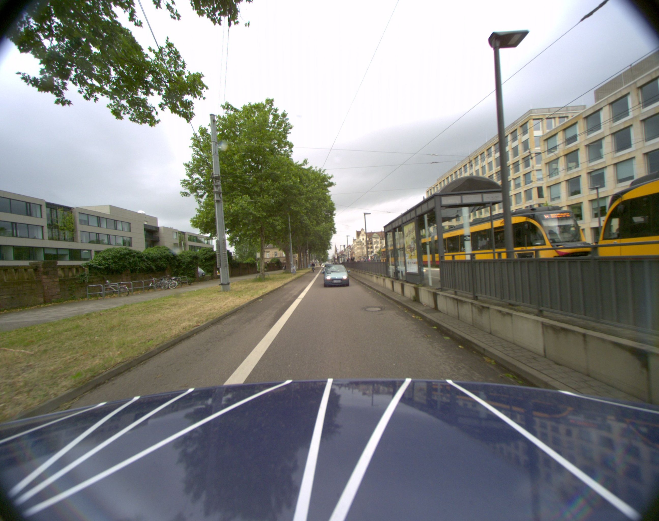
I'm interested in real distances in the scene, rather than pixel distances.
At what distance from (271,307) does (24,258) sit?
61.3 metres

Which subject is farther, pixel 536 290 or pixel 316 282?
pixel 316 282

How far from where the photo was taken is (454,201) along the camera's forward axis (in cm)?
597

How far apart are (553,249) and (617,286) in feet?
40.3

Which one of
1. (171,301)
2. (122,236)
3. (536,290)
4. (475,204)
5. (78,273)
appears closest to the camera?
(536,290)

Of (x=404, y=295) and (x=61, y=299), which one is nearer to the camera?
(x=404, y=295)

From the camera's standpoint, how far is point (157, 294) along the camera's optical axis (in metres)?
15.7

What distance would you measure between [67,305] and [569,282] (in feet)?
66.4

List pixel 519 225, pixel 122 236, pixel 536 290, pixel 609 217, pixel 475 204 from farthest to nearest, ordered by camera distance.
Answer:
pixel 122 236 → pixel 519 225 → pixel 609 217 → pixel 475 204 → pixel 536 290

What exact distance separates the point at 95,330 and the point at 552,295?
34.1ft

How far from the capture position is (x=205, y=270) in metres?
30.5

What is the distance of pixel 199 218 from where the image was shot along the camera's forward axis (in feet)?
58.4

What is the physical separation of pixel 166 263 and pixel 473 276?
24715mm

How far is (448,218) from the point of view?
879 cm

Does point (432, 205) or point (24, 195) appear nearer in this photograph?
point (432, 205)

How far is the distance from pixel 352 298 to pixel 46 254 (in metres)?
60.2

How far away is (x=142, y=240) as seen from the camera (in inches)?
2464

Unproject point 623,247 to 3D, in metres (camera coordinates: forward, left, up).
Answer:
(8.48, -10.74, 0.57)

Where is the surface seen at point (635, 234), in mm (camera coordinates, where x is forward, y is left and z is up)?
(8088, -10670, 1005)

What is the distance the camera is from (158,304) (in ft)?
37.0

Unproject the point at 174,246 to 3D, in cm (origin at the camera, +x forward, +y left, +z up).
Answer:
(7555, 5119, 538)

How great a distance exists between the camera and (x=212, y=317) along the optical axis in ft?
23.9

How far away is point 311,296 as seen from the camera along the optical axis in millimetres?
11687
